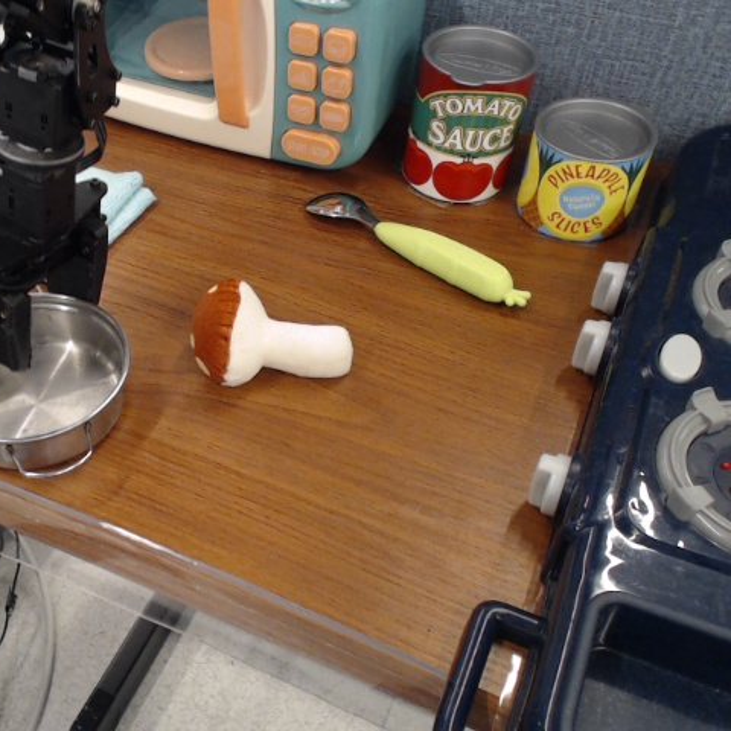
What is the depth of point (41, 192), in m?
0.400
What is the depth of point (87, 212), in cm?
46.2
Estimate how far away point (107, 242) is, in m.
0.469
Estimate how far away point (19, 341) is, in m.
0.429
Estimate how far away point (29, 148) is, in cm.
39.1
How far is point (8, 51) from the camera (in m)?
0.389
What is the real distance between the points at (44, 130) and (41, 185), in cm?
2.5
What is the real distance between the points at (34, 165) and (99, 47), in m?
0.055
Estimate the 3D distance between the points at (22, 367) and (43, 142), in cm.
11.2
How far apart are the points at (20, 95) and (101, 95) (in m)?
0.035
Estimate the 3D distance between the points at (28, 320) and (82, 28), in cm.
13.6
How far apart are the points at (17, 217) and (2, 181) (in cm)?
1.7
